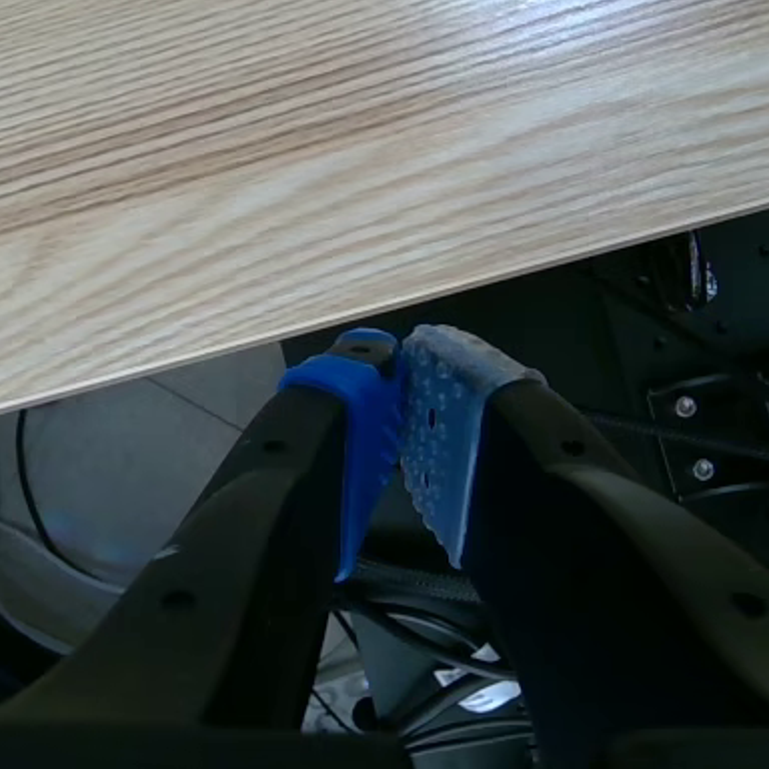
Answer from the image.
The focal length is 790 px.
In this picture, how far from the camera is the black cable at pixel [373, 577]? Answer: Looks like 14.2 inches.
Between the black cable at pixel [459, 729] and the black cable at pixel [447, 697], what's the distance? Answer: Roughly 0.6 inches.
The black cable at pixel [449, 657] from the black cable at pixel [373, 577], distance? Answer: Close to 1.9 inches.
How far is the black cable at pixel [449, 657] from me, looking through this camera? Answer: Somewhere near 13.3 inches.
